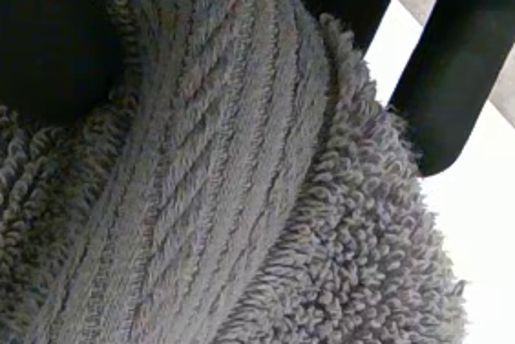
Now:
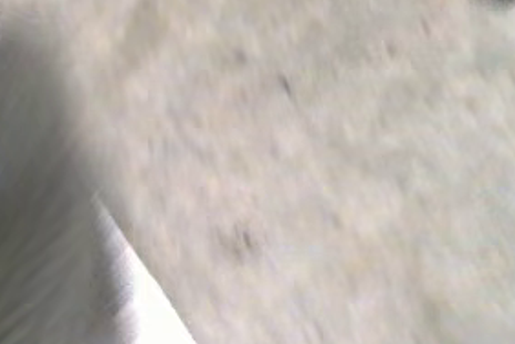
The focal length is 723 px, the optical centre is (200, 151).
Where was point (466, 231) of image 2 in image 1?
out of view
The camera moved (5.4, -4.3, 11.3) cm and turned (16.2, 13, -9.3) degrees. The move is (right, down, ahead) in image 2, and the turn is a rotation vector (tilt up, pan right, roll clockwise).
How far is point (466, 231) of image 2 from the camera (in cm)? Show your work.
Same point in image 1: out of view, so can't triangulate
Depth ≈ 48.1 cm
